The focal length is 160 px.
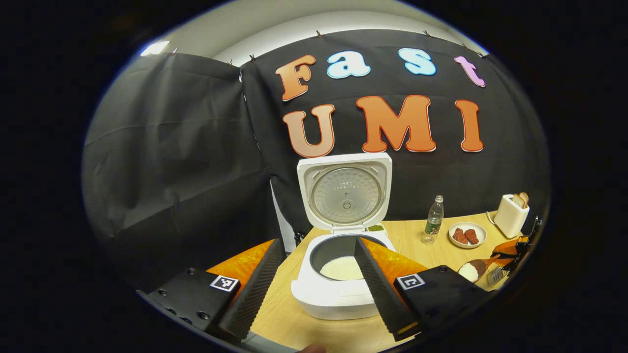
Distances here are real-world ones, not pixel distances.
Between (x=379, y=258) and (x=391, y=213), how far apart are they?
0.68 metres

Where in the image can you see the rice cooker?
[338,289]

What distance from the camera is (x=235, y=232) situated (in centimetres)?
72.6

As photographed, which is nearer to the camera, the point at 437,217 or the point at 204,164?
the point at 437,217

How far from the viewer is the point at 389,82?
530 mm

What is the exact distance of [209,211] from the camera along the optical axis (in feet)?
1.92

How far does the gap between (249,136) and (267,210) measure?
1.894ft

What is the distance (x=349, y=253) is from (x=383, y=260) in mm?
416

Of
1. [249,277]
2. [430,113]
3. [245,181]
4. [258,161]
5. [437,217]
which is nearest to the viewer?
[249,277]

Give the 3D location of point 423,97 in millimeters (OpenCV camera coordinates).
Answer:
(491, -404, 485)

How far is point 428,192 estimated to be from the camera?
59.2 centimetres

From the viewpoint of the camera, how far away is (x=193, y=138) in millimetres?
551

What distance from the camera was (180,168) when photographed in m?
0.48

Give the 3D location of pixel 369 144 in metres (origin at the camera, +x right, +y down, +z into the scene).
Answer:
(0.248, -0.165, 0.656)

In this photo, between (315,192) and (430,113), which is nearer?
(315,192)

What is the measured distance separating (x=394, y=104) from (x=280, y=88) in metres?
0.68

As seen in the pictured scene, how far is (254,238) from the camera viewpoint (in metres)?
0.87

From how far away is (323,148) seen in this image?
0.80 metres
